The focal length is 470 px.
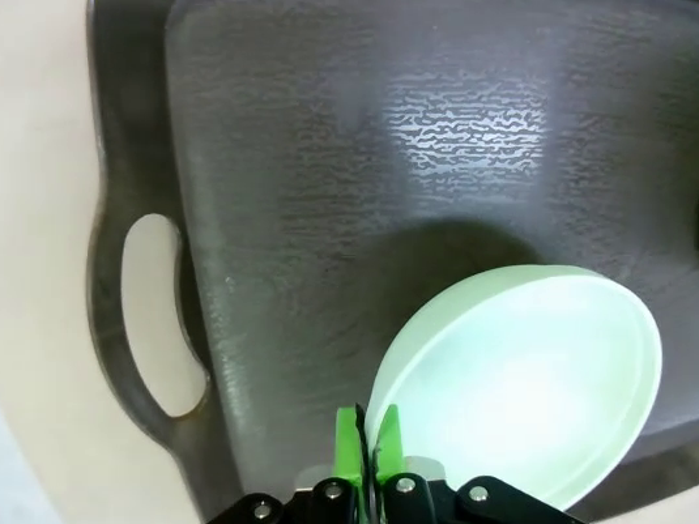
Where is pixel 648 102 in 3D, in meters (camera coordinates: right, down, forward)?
(0.123, -0.065, 0.160)

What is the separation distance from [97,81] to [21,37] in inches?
2.40

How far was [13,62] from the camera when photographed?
0.473 feet

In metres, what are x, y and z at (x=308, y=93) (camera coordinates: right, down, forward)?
(-0.014, -0.058, 0.157)

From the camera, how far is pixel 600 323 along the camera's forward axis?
0.502ft

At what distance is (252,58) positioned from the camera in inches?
5.97

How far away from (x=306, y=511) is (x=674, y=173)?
195 mm

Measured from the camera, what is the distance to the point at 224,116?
158 mm

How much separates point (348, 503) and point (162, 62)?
0.492 feet

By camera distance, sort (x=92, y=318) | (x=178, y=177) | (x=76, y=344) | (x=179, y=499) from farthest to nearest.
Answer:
(x=179, y=499) → (x=76, y=344) → (x=178, y=177) → (x=92, y=318)

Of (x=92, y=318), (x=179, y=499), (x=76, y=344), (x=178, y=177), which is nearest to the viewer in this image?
(x=92, y=318)

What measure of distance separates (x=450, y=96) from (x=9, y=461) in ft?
1.012

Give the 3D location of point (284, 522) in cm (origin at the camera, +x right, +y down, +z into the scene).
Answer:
(-1.4, 5.8, 9.4)

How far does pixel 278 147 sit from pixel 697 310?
0.216 meters

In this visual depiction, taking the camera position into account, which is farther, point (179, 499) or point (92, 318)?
point (179, 499)

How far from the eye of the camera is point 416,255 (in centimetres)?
17.9

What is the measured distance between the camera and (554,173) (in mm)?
169

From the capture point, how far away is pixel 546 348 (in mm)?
162

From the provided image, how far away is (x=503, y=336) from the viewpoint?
0.161m

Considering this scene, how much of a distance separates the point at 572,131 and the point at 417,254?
0.254 ft

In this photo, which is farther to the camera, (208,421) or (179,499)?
(179,499)

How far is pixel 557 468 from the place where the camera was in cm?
16.8

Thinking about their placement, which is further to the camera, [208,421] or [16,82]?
[208,421]
